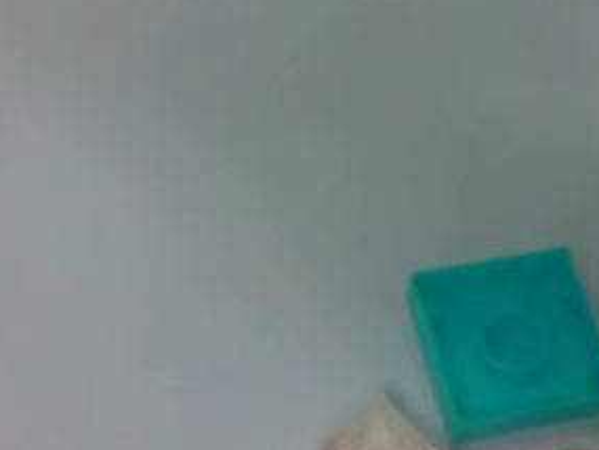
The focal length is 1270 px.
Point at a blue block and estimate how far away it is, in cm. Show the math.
Position in the image: (513, 343)
Endpoints: (427, 360), (598, 326)
Size in the image = √((598 − 427)² + (360 − 326)²) = 174 px
True size ≈ 3.3 cm
Depth = focal length × true size / size in the image = 1270 × 3.3 / 174 = 24.1 cm
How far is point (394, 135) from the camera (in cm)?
26.8
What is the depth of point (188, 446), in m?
0.225
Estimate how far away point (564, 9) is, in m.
0.293
